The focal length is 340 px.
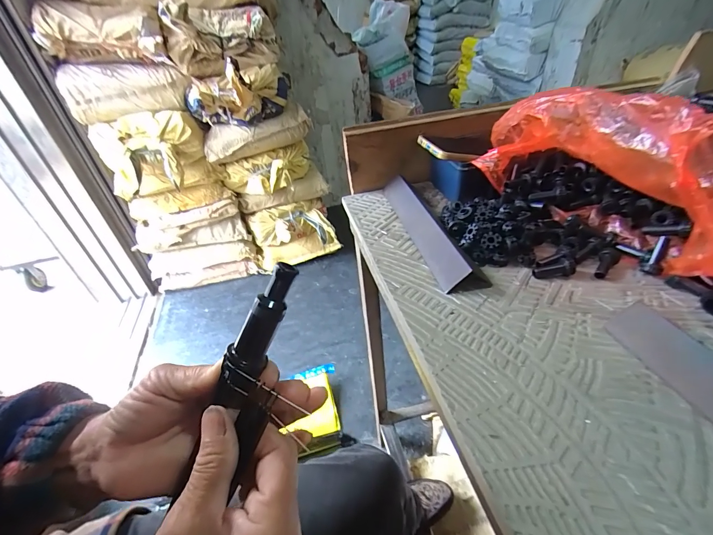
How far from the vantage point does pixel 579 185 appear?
40.8cm

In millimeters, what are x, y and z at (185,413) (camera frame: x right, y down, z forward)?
(-108, 92, 215)

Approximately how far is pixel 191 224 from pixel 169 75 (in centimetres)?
57.3

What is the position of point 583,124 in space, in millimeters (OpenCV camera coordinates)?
(243, -153, 365)

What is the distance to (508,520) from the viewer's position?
0.632 ft

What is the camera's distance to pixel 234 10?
52.13 inches

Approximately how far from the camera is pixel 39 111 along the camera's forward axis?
46.97 inches

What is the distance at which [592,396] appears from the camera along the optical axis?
0.805 feet

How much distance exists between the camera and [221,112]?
4.330 feet

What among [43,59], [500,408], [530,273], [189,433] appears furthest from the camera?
[43,59]

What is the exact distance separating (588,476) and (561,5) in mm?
2723

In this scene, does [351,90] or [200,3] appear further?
[351,90]

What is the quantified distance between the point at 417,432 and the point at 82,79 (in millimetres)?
1626

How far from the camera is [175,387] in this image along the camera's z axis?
0.669 feet

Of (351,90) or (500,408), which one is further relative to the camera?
(351,90)

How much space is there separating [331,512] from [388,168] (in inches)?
17.51

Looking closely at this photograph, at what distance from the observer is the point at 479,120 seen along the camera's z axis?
49.9cm

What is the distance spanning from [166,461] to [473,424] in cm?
19.9

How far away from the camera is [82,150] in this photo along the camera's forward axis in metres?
1.282

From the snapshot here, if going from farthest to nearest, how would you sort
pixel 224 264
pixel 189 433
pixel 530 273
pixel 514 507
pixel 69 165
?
pixel 224 264, pixel 69 165, pixel 530 273, pixel 189 433, pixel 514 507

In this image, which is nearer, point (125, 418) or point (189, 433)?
point (125, 418)

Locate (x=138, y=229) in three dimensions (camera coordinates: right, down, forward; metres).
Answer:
(-0.929, -0.163, 1.459)

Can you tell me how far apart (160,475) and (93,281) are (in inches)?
71.20
